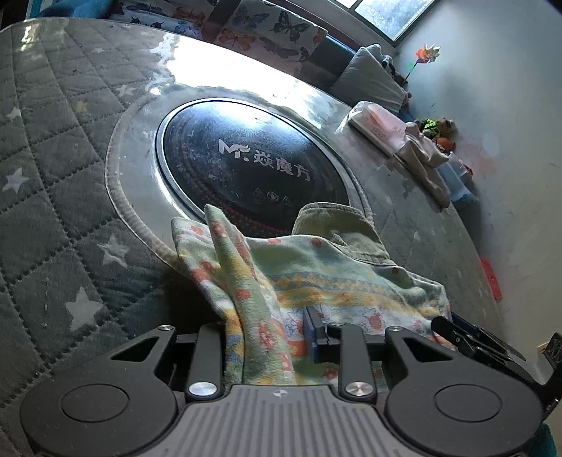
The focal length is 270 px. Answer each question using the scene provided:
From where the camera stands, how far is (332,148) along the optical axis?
0.40 metres

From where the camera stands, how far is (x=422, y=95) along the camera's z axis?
2017 millimetres

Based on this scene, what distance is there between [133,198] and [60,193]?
59 millimetres

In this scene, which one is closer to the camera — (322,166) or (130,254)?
(130,254)

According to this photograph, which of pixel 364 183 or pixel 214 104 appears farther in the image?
pixel 364 183

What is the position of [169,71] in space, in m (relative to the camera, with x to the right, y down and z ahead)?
(-0.153, -0.219, 0.303)

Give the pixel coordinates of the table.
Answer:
(46,210)

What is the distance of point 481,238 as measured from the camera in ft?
4.78

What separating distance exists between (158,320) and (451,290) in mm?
414

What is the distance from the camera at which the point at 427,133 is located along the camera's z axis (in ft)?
5.92

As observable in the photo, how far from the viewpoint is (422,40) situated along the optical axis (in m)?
2.01

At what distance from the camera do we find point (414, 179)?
0.55 m

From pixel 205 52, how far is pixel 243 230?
1.273ft

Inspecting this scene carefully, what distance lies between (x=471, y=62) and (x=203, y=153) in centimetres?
255.9

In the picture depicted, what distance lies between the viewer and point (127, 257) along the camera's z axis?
15.0 centimetres

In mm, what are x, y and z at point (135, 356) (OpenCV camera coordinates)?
(-48, 41, 72)

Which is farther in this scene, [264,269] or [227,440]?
[264,269]

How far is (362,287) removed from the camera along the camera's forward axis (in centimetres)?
20.0
